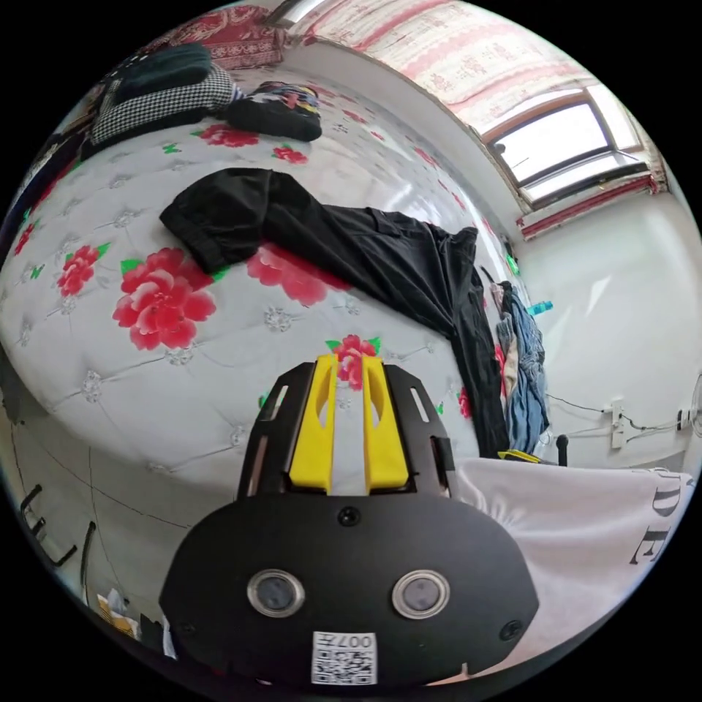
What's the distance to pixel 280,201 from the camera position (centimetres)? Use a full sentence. Pixel 280,201 lies at roughly 22.8 cm from the camera.
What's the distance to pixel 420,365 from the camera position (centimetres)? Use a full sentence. Pixel 420,365 lies at roughly 32.7 cm from the camera.
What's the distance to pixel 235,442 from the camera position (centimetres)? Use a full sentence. Pixel 235,442 lies at roughly 16.4 cm from the camera.
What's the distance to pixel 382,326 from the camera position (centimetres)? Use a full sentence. Pixel 382,326 lies at roughly 29.6 cm from the camera.
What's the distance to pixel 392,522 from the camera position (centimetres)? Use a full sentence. Pixel 392,522 lies at roughly 4.4 cm from the camera.
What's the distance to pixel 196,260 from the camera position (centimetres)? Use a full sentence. Pixel 196,260 lies at roughly 17.1 cm from the camera.
